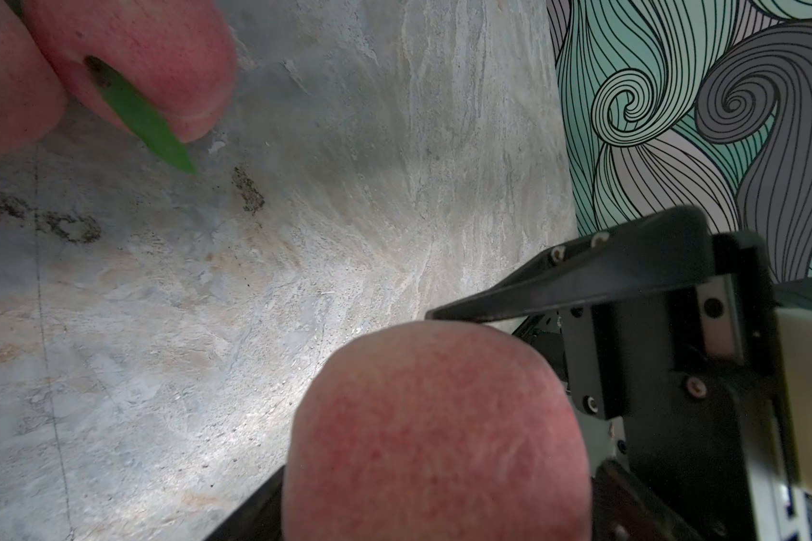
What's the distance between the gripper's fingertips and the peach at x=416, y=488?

Roughly 0.035 metres.

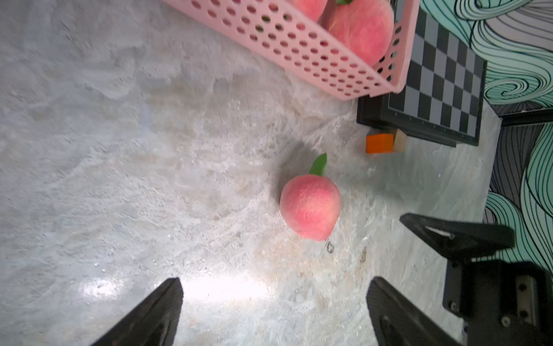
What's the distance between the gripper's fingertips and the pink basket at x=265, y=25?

Roughly 0.214 metres.

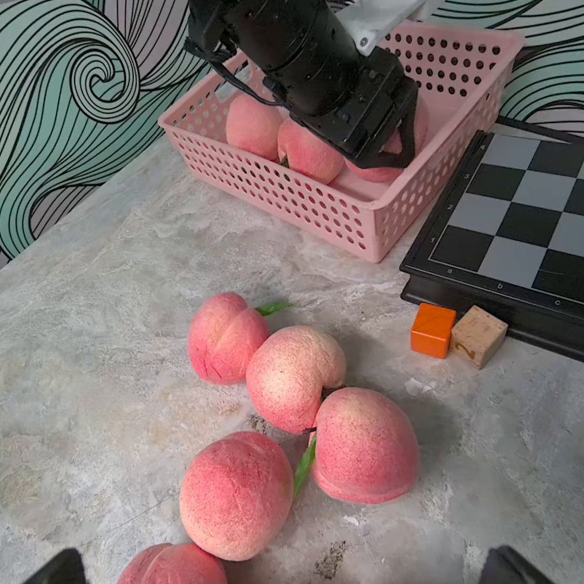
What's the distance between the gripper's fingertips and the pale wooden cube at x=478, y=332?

Roughly 0.272 metres.

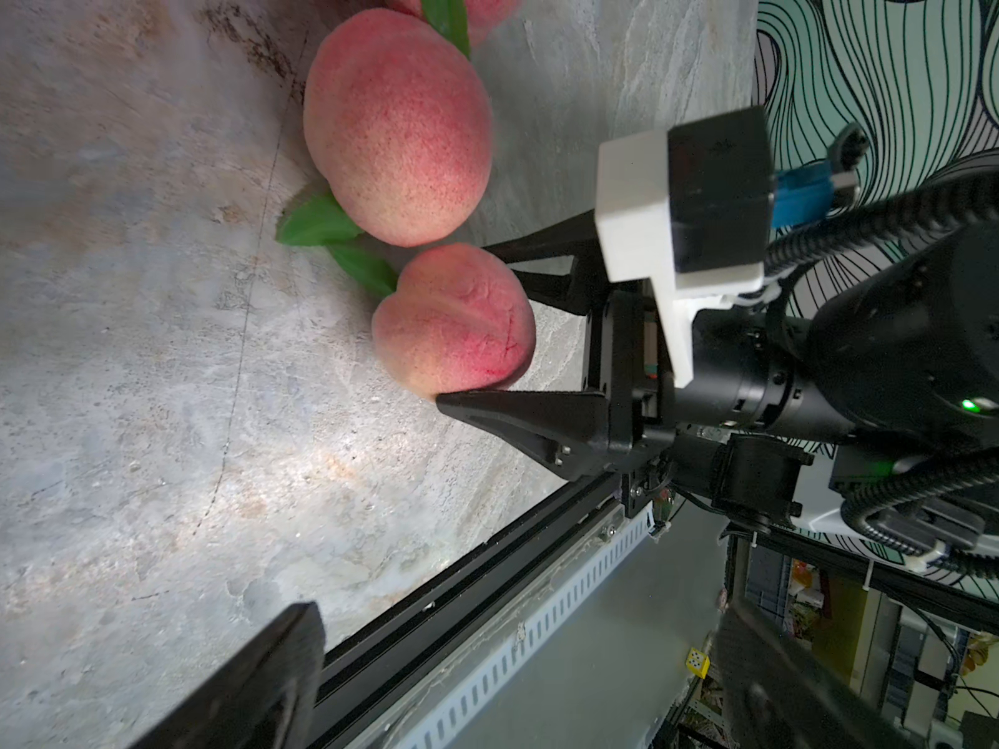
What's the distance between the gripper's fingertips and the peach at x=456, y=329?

Roughly 0.120 metres.

